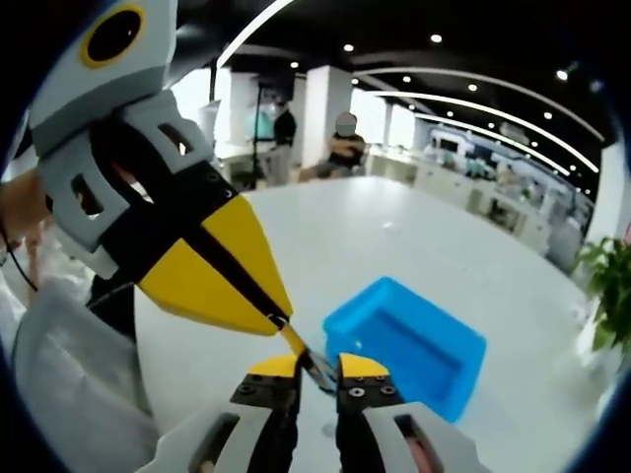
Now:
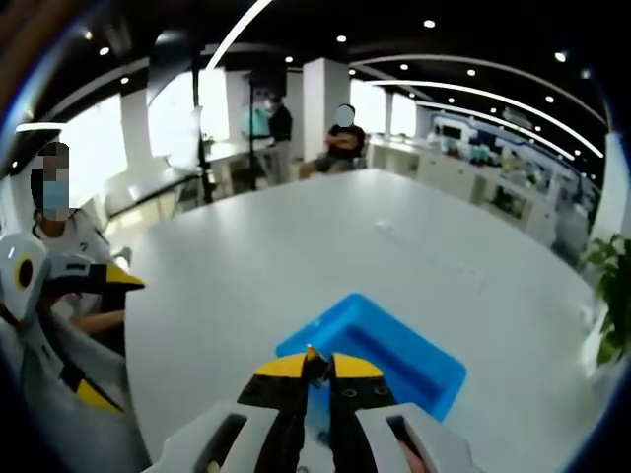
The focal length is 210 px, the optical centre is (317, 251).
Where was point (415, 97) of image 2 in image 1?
[415, 109]
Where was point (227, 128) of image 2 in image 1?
[228, 130]
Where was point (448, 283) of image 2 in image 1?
[455, 278]
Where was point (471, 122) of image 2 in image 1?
[468, 136]
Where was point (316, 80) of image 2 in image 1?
[320, 87]
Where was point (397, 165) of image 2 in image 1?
[395, 175]
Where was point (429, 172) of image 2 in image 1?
[426, 184]
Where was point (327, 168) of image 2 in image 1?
[328, 175]
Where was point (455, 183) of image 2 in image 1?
[451, 195]
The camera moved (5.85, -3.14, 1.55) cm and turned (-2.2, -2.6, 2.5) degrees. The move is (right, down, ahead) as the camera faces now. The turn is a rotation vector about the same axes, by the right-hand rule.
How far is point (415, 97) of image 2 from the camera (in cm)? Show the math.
In image 1: (415, 109)
Lens distortion: too large to triangulate
Depth ~ 387.9 cm
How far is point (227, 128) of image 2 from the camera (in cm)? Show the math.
In image 1: (228, 130)
Lens distortion: too large to triangulate
Depth ~ 287.8 cm
